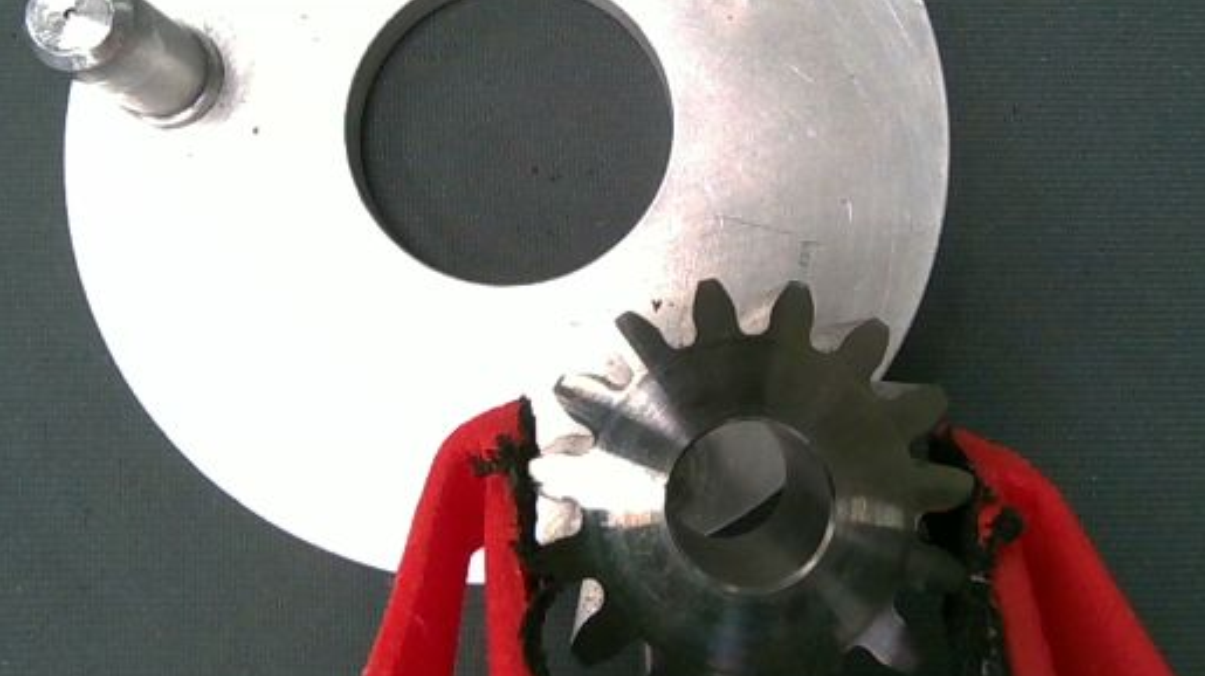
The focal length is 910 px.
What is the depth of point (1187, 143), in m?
0.144
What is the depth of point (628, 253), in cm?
13.3
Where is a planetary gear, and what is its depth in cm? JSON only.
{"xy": [735, 501], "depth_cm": 10.9}
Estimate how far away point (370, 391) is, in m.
0.129
